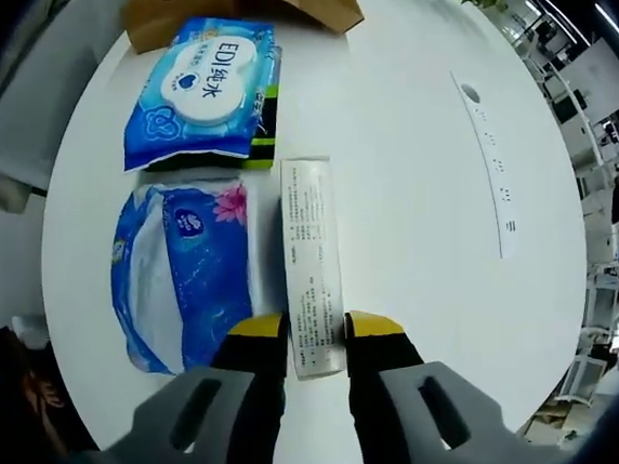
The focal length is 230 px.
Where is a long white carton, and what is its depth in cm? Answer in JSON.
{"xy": [313, 266], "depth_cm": 11.5}
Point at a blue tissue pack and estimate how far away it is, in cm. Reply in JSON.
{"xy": [183, 272], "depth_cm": 10.2}
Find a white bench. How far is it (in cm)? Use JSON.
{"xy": [423, 174], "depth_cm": 20.7}
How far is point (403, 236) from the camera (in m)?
0.189
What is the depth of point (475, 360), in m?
0.174
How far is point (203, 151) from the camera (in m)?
0.126
